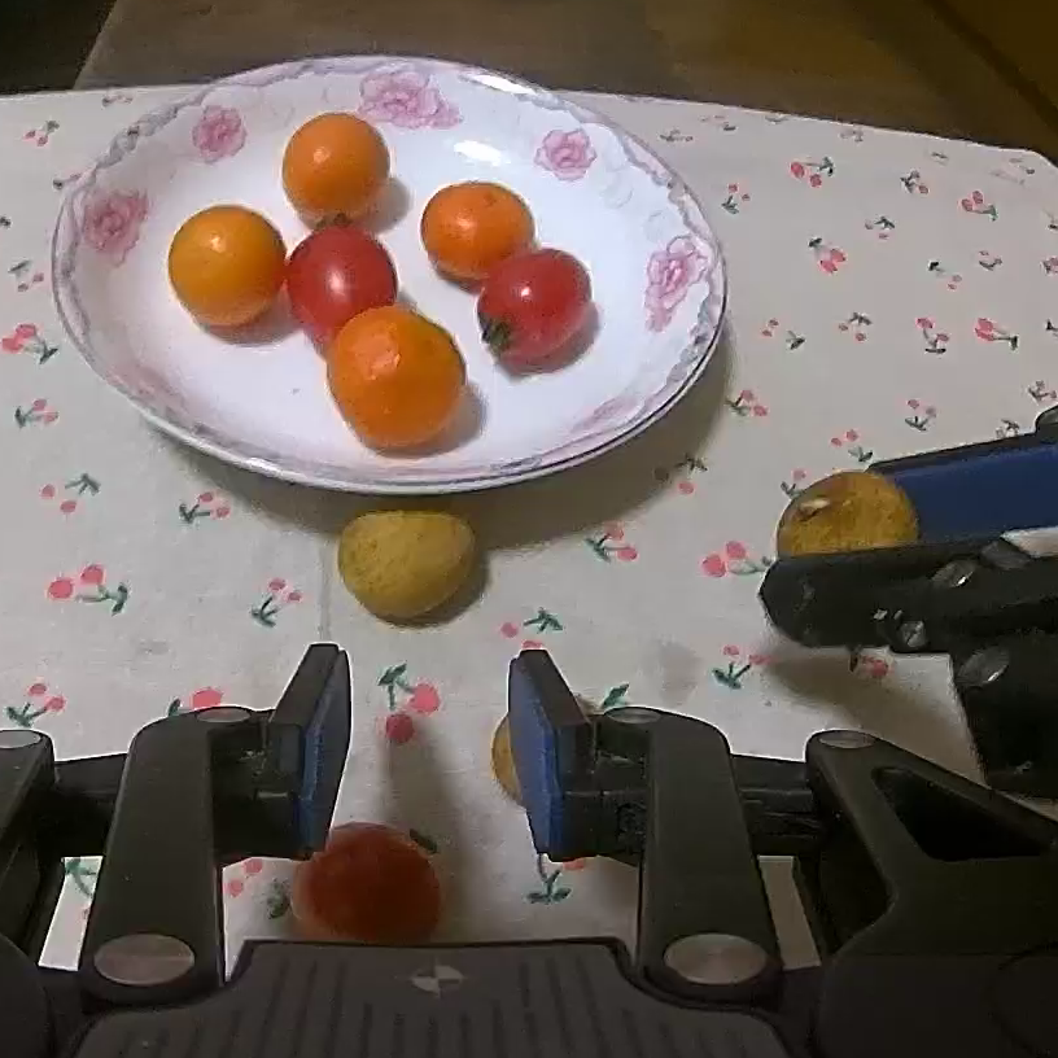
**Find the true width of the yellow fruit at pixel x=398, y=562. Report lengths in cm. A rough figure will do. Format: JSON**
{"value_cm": 3}

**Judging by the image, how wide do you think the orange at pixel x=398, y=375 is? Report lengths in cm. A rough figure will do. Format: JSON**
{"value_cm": 3}

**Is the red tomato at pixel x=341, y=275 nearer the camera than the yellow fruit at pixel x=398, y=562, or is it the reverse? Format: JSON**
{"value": "yellow fruit"}

